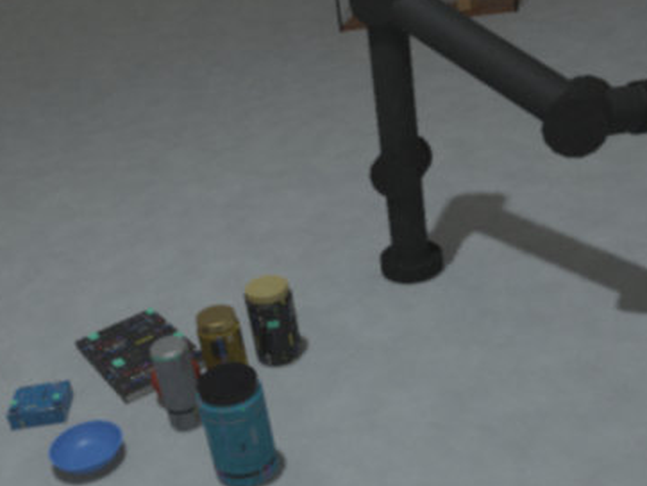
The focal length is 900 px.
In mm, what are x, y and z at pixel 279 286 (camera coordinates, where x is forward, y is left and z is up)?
(1347, 65, -65)

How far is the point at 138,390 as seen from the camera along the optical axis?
4.431 feet

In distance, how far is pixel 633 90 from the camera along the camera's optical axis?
1.234 meters

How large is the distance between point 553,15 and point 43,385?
2.040 metres

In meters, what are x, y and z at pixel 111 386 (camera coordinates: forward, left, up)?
(1.388, 0.333, -0.227)

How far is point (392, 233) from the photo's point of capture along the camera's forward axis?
1.548 meters

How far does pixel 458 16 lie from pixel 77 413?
31.38 inches

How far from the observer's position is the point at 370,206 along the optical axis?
6.080 ft

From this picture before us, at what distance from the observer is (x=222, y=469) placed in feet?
3.721

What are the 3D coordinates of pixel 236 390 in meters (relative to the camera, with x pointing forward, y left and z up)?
(1.088, 0.105, -0.179)

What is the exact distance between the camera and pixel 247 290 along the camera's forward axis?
135.1cm

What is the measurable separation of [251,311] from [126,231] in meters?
0.676

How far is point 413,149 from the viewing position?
147.5 cm

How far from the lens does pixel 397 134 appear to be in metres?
1.455

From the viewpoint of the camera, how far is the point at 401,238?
1.539 m
